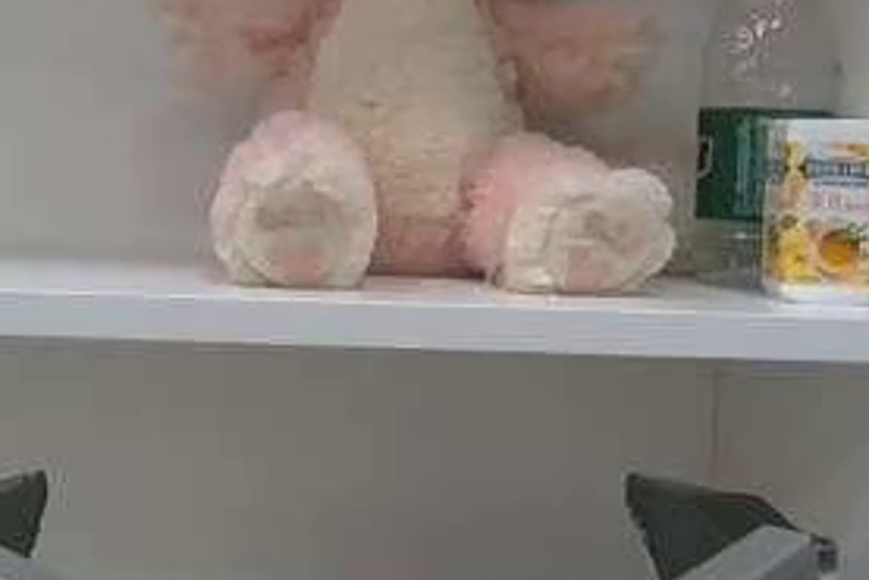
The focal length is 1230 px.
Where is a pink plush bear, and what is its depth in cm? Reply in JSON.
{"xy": [403, 42], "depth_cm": 59.4}
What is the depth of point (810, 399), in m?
0.60
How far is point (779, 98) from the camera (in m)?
0.57
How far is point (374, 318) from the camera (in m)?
0.48
